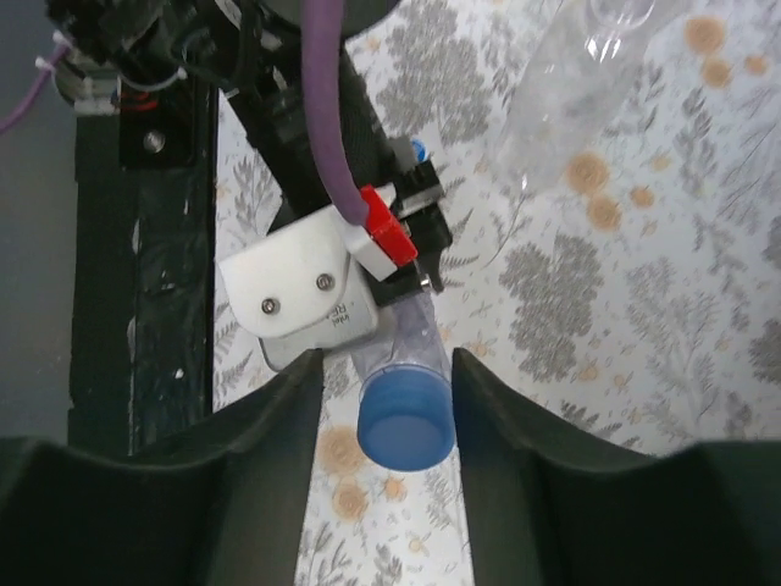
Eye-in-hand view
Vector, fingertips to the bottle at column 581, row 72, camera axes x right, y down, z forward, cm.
11.1, -14.9, 12.4

